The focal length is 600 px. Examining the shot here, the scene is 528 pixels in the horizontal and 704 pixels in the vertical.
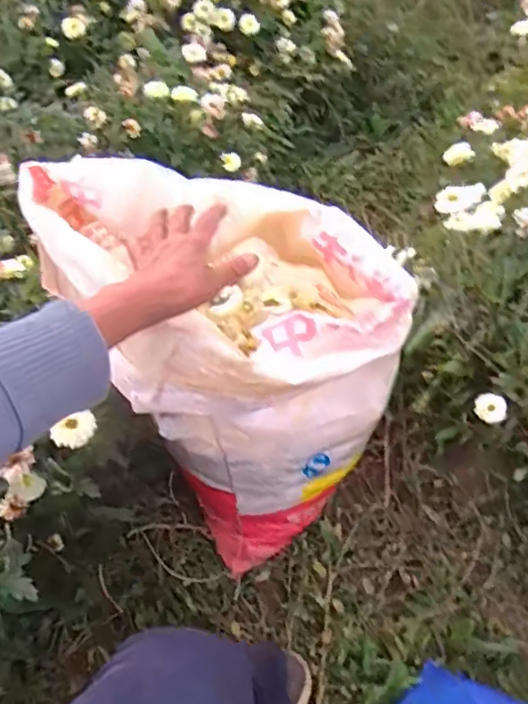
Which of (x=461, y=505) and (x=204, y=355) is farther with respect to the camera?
(x=461, y=505)

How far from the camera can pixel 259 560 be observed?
99.1 centimetres

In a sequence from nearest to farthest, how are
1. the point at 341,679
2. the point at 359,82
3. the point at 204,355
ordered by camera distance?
the point at 204,355 < the point at 341,679 < the point at 359,82

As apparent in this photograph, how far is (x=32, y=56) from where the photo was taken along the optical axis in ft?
4.284

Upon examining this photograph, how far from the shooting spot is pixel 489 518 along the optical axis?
100.2 centimetres

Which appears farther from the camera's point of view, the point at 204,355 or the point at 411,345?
the point at 411,345

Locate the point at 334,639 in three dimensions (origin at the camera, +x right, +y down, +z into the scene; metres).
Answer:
(0.100, 0.412, 0.852)

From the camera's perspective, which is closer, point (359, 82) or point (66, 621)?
point (66, 621)

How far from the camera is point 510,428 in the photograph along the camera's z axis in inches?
36.29

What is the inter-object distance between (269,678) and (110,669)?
0.309 metres

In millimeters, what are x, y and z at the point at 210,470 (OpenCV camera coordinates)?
(-81, 178, 882)

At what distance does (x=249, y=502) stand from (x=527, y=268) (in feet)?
1.738

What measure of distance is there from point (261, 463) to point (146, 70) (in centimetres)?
82.0

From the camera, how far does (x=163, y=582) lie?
3.078 feet

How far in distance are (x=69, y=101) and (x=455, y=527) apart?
1.113 m

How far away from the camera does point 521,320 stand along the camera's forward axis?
33.29 inches

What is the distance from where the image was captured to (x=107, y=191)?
667 mm

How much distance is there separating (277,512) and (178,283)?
1.912ft

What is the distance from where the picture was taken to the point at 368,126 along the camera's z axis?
2002 mm

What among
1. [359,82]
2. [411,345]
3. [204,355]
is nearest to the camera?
[204,355]

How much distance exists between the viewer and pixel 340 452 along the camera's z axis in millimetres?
897

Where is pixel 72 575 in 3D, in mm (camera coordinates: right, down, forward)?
(-295, 344, 900)

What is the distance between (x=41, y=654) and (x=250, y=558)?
350 mm
